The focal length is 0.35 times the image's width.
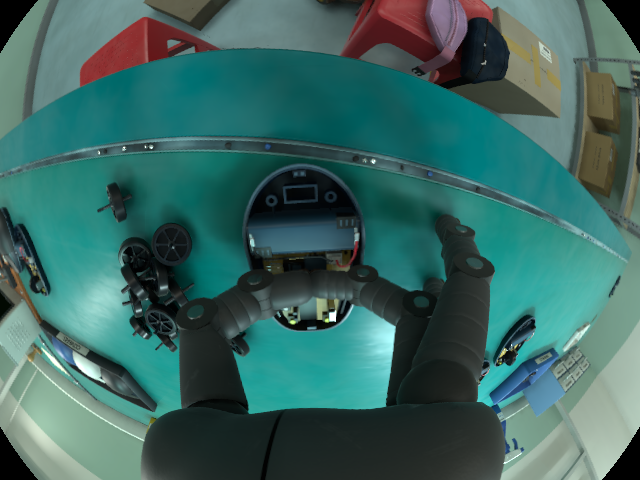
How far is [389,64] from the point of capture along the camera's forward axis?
2.245 feet

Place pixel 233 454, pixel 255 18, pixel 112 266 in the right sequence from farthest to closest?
pixel 255 18, pixel 112 266, pixel 233 454

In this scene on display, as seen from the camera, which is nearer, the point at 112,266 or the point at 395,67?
the point at 112,266

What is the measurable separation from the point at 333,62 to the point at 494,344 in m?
0.339

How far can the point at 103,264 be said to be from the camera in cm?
12.3

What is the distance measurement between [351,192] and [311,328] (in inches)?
3.65

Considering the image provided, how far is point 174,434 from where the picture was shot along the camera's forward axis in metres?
0.025

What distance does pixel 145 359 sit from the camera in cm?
18.1

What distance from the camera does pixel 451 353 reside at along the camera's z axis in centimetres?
3.8

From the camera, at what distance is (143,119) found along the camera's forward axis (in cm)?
8.5

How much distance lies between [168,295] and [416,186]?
0.604 ft

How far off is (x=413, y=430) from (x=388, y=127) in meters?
0.117

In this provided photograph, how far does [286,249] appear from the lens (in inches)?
4.22

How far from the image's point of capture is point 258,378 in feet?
0.621

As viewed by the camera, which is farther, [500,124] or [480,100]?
[480,100]

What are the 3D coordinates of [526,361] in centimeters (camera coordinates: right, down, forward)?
(43.5, 25.6, 27.4)

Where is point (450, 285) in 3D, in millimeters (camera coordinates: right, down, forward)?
(42, 15, 63)

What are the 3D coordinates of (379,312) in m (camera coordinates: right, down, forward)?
(0.027, 0.033, 0.096)

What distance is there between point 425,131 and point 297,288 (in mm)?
106

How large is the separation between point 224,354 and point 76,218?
17.8 centimetres

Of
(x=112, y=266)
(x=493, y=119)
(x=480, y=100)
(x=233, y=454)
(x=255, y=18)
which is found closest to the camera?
(x=233, y=454)

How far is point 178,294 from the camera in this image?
0.115m

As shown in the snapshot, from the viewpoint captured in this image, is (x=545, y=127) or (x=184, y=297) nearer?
(x=184, y=297)
